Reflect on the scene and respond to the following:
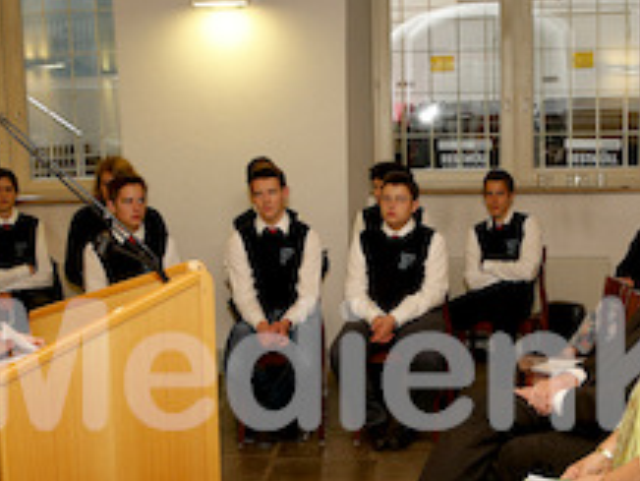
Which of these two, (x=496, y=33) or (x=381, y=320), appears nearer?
(x=381, y=320)

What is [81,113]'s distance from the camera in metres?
8.22

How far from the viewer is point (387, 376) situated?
5621 mm

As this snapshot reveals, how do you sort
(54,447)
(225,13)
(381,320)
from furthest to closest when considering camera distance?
(225,13), (381,320), (54,447)

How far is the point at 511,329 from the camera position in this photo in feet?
20.0

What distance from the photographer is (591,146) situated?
7937 mm

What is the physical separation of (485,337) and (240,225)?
141 cm

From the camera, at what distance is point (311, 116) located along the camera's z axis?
23.4ft

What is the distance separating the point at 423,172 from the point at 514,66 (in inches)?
36.1

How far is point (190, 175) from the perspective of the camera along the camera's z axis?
7.26 meters

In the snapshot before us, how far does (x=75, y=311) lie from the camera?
2390mm

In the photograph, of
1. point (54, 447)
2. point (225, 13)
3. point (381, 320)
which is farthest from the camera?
point (225, 13)

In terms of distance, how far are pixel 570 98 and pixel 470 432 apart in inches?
204

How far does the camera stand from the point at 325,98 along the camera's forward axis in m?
7.10

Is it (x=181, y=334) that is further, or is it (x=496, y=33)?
(x=496, y=33)

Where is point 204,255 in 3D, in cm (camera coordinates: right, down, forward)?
(-69, 10, 726)

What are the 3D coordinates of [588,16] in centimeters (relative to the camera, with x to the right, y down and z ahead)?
(178, -147, 793)

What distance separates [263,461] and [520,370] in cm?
135

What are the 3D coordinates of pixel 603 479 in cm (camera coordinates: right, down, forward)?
(62, 52, 252)

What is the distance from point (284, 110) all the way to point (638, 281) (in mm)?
2406

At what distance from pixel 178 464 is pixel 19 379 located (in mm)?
456

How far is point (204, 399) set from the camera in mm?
2327
